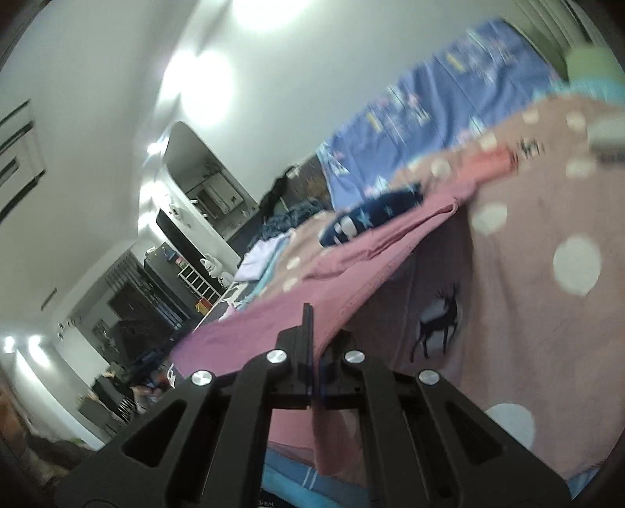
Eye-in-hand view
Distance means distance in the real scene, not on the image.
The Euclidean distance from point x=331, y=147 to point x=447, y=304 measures 4.6 ft.
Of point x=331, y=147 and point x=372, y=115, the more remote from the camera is point x=331, y=147.
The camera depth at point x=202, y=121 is 6.9 ft.
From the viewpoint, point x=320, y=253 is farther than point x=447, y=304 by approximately 2.2 ft.
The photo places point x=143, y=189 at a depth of 10.9 ft.
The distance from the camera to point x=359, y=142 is 4.3 ft.
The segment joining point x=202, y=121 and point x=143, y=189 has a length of 7.2 ft.
